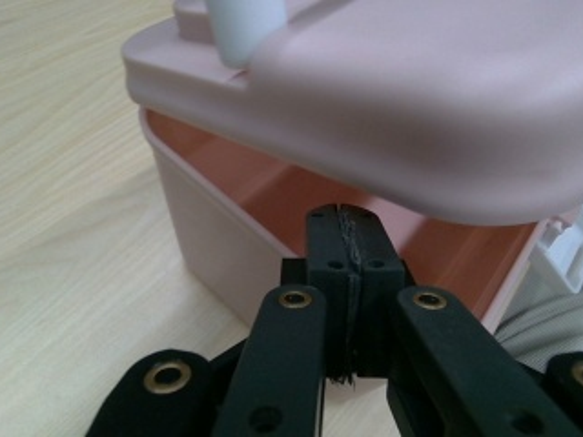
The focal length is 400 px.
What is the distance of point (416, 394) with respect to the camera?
0.233 feet

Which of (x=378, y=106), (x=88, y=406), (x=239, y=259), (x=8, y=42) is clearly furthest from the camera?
(x=8, y=42)

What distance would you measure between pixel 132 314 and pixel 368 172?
20.1 centimetres

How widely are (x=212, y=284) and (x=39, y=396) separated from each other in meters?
0.106

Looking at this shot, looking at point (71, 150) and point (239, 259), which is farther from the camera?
point (71, 150)

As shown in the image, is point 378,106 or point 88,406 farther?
point 88,406

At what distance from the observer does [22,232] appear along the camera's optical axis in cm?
26.2

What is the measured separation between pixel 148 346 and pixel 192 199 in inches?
4.52

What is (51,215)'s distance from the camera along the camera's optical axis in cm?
27.1

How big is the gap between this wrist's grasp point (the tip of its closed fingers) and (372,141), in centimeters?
3.5

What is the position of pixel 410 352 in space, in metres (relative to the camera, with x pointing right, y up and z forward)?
(0.020, -0.023, 0.067)

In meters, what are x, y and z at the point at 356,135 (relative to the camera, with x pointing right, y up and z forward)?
(0.015, 0.019, 0.092)

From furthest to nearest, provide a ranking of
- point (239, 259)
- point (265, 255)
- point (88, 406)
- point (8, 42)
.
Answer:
1. point (8, 42)
2. point (88, 406)
3. point (239, 259)
4. point (265, 255)

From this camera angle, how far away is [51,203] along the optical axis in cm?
27.6

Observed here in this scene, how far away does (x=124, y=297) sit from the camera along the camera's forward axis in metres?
0.247

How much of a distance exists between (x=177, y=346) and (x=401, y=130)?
0.200 m

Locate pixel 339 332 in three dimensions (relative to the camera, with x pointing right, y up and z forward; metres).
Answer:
(0.010, -0.024, 0.082)

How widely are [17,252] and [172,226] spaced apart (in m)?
0.095

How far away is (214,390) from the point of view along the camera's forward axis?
0.200ft

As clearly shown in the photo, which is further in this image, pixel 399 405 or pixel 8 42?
pixel 8 42

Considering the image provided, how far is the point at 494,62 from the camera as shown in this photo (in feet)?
0.249

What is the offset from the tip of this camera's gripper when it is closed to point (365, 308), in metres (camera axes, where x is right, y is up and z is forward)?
(0.002, -0.011, -0.032)

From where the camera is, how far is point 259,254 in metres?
0.144

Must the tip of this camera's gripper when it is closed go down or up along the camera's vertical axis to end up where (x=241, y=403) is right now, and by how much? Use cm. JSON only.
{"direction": "down", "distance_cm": 1.6}

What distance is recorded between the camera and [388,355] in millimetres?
81

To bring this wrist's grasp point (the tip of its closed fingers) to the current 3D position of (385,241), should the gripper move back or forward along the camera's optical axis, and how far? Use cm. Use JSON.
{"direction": "back", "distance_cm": 2.1}
